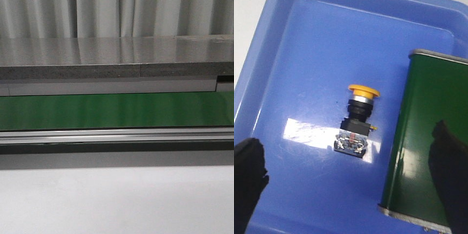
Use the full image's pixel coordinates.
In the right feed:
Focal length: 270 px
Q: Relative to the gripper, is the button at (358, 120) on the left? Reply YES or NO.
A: NO
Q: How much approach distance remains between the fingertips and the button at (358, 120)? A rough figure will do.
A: 6 inches
